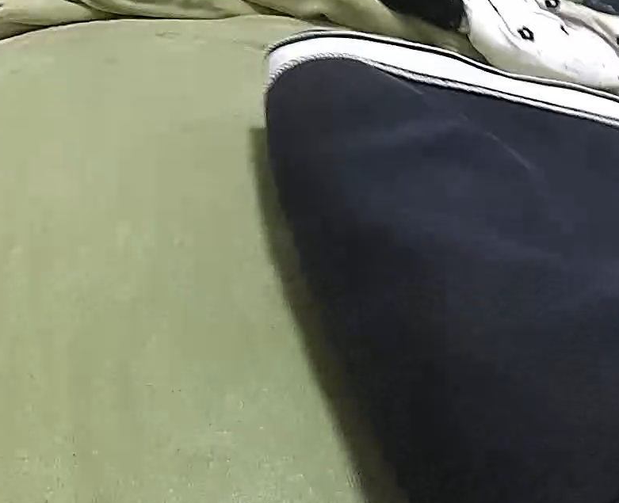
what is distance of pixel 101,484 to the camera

about 0.112 m

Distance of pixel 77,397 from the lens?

about 0.134 m

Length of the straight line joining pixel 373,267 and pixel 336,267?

about 0.016 m

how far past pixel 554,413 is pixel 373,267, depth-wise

about 0.050 m

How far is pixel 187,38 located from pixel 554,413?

about 0.560 m

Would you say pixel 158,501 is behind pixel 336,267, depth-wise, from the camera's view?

no

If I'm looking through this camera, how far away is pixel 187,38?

about 0.527 m

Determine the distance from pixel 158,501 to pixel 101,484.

about 0.017 m

